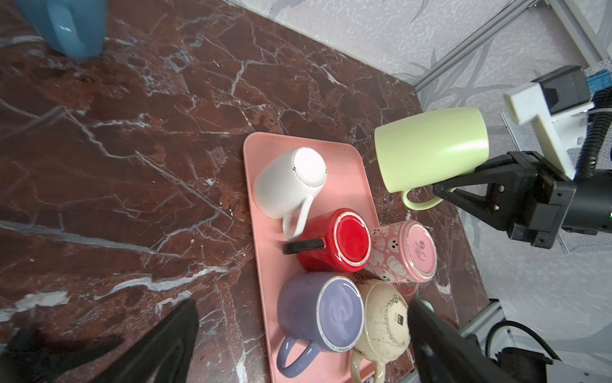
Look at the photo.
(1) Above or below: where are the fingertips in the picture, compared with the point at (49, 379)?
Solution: Above
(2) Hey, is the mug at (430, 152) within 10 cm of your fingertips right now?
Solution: No
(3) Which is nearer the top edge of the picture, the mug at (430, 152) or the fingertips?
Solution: The mug at (430, 152)
